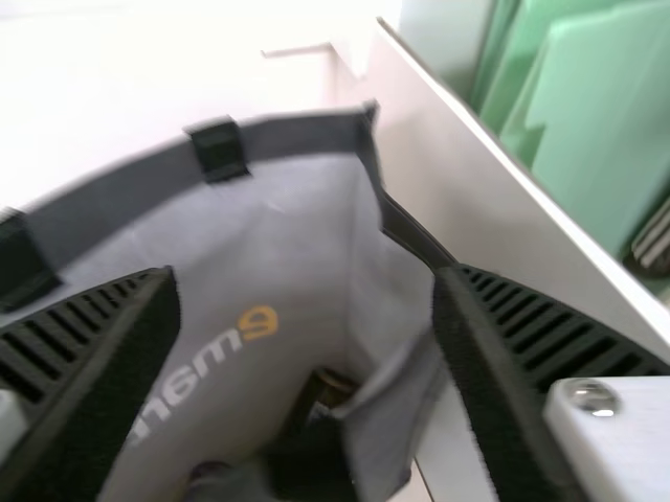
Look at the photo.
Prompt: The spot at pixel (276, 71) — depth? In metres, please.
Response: 0.397m or so.

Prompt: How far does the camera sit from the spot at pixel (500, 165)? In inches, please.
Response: Roughly 9.0in from the viewpoint.

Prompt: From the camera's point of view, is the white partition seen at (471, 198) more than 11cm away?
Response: yes

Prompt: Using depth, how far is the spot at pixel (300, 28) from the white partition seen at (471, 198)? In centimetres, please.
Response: Estimated: 23.2cm.

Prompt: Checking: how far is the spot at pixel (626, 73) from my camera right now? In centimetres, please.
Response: That's 51.8cm.

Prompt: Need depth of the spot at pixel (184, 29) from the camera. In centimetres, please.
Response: Looks like 34.4cm.

